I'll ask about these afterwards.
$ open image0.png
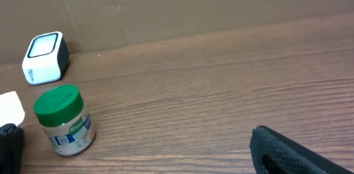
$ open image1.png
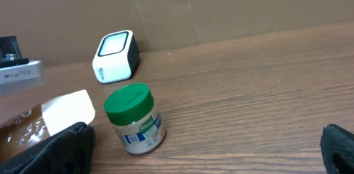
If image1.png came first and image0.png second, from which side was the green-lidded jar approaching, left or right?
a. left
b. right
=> b
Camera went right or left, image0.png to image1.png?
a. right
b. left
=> b
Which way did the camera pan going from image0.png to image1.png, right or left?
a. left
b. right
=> a
